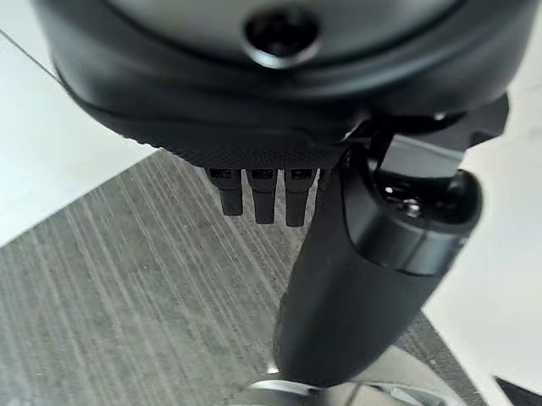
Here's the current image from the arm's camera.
Operator: Please report the distance between the lens and pixel (91, 220).
Robot: 661 mm.
Operator: From this vantage point, how far off is pixel (183, 227)?
Robot: 642 mm.
Operator: From this vantage point, how far off is pixel (336, 273)?
Robot: 65 mm.
Operator: Report the point-to-point distance between pixel (183, 227) and pixel (461, 110).
Robot: 658 mm.
